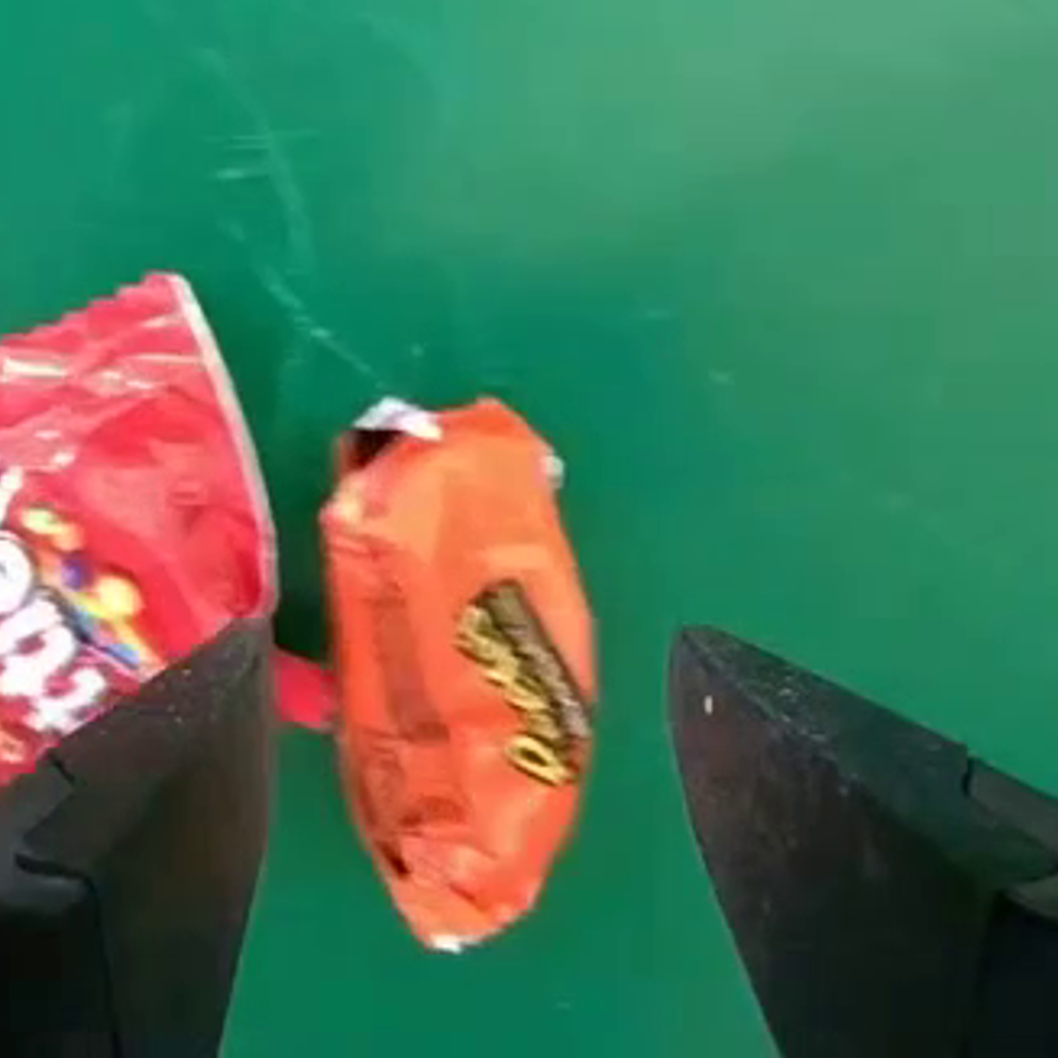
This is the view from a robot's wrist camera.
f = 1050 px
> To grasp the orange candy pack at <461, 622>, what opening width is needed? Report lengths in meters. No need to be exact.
0.03 meters.
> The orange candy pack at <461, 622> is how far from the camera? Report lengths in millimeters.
132 millimeters.
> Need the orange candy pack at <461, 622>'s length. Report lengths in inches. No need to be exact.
3 inches.
